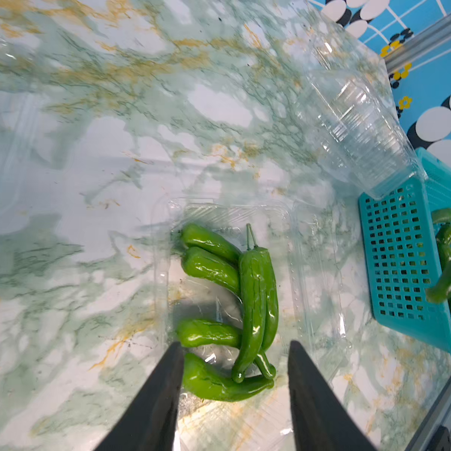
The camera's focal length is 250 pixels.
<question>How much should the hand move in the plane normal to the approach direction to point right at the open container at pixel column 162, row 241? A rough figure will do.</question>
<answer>Move the gripper 59 millimetres left and 33 millimetres down.</answer>
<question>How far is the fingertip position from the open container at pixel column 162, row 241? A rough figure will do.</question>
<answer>The open container at pixel column 162, row 241 is 141 millimetres away.</answer>
